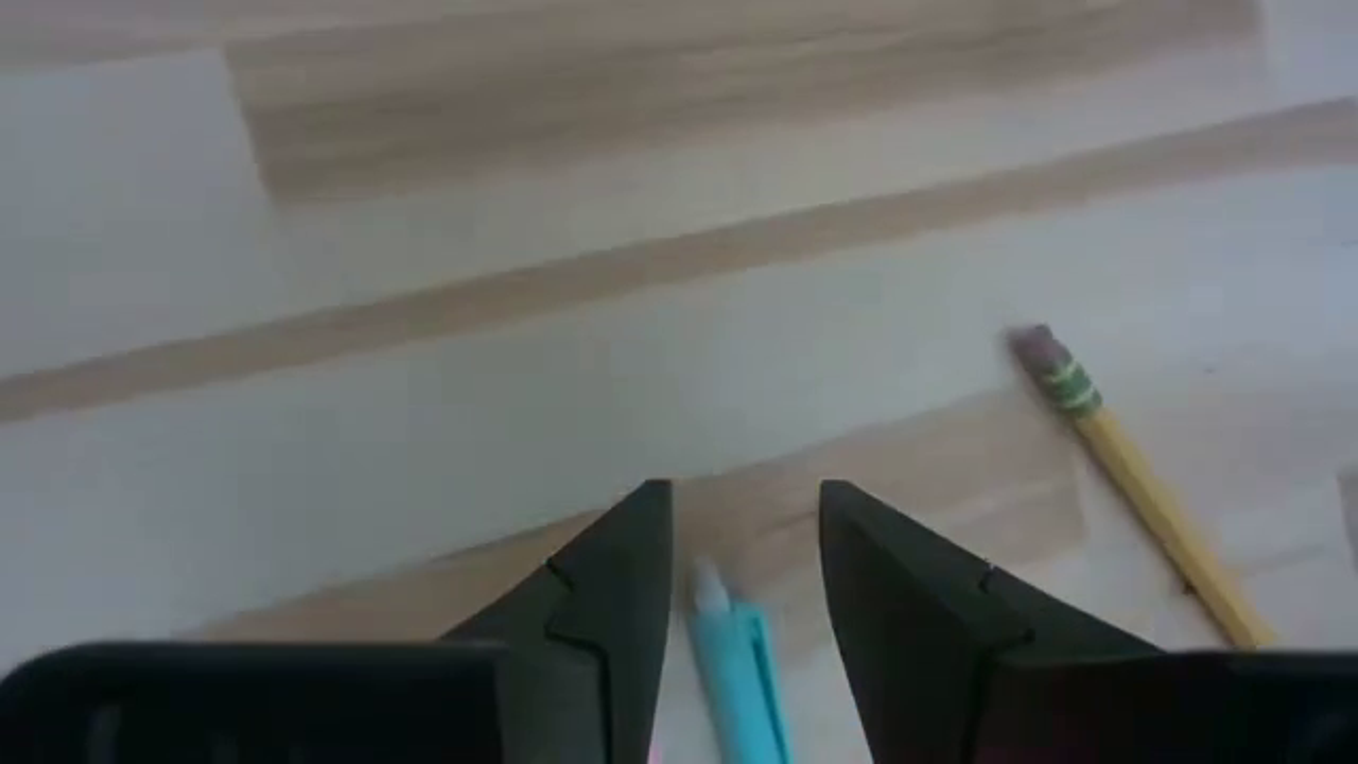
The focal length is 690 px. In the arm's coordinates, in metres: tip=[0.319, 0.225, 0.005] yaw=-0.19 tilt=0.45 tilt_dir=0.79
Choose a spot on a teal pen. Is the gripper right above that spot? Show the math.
Teal pen: pixel (730, 658)
Going straight down, the gripper lands at: (713, 489)
Offset right in the image: about 0.002 m
Offset up in the image: about -0.029 m
Image right, in the arm's axes = (cos(yaw), sin(yaw)) = (cos(-0.19), sin(-0.19)) = (0.982, -0.189)
Image up, in the arm's axes = (-sin(yaw), cos(yaw)) = (0.189, 0.982)
Move = offset right * image right + offset up * image up = 0.002 * (0.982, -0.189) + (-0.029) * (0.189, 0.982) = (-0.004, -0.029) m
New position = tip + move = (0.319, 0.225) + (-0.004, -0.029) = (0.315, 0.196) m
Length of the move = sqrt((-0.004)^2 + (-0.029)^2) = 0.029 m
Lined up (within 0.02 m)? 0.029 >= 0.02, so no
